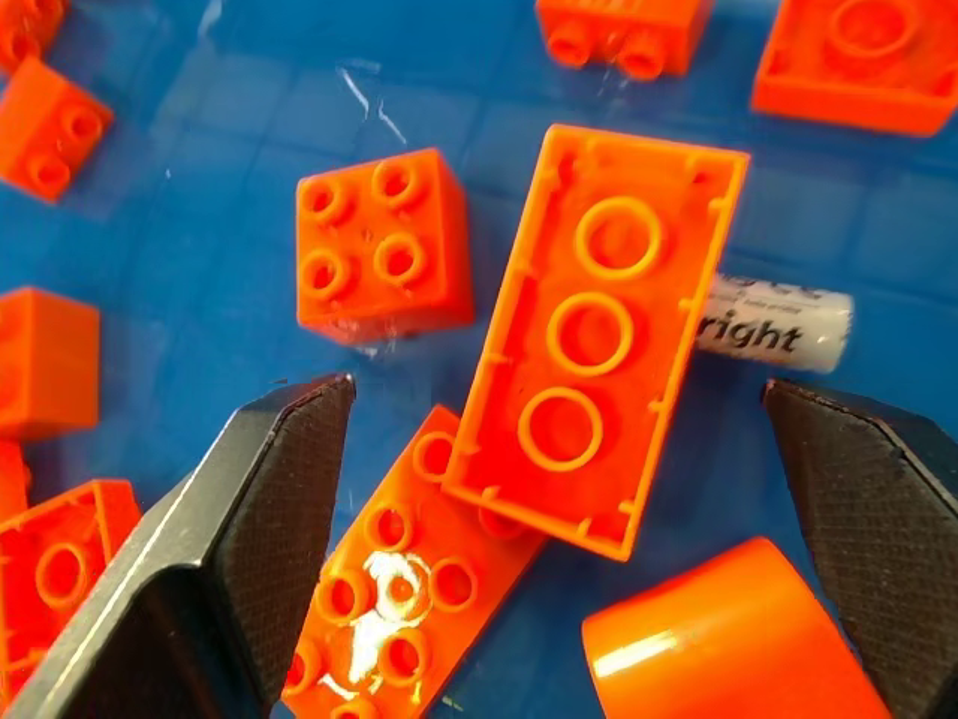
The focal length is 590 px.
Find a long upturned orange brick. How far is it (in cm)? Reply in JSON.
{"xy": [599, 337], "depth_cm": 9.1}
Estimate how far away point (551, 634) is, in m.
0.105
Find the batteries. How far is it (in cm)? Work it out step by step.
Location: (774, 324)
Edge pixels: (769, 361), (782, 284)
Apparent size = √((782 - 769)² + (361 - 284)²) = 78 px
Physical size ≈ 1.3 cm
Distance = focal length × physical size / apparent size = 590 × 1.3 / 78 = 9.8 cm
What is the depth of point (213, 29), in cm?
16.7
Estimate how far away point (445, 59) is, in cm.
14.0
